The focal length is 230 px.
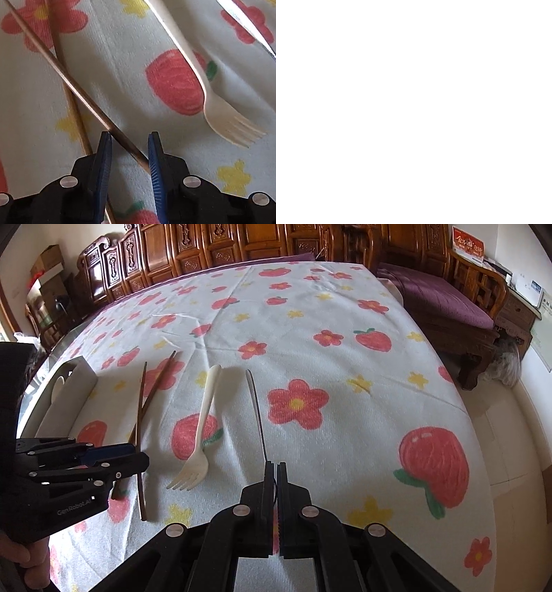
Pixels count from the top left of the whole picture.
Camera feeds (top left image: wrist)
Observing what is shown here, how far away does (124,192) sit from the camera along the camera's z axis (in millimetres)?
126

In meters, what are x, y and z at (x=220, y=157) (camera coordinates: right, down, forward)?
(0.054, 0.031, 0.140)

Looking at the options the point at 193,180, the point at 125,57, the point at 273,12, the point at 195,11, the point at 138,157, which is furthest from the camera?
the point at 273,12

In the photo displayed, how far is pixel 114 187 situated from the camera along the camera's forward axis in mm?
126

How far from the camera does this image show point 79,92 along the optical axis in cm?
13.8

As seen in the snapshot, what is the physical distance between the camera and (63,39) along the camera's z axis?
0.491 ft

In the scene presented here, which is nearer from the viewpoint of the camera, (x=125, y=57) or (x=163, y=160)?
(x=163, y=160)

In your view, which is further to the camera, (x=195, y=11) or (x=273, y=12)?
(x=273, y=12)

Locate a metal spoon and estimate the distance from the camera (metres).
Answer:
(248,24), 0.177 metres

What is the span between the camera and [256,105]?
6.14 inches

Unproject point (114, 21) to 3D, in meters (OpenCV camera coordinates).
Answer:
(-0.018, -0.068, 0.161)

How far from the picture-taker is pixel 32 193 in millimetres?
117

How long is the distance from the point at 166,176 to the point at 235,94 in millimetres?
99

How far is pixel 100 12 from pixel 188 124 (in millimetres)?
106

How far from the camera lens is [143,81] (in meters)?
0.148

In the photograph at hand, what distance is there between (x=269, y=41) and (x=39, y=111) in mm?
201

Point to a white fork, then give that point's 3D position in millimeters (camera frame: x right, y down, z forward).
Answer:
[189,60], at (37, -35, 153)

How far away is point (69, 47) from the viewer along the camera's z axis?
0.148 meters

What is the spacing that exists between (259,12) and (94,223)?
0.229 meters
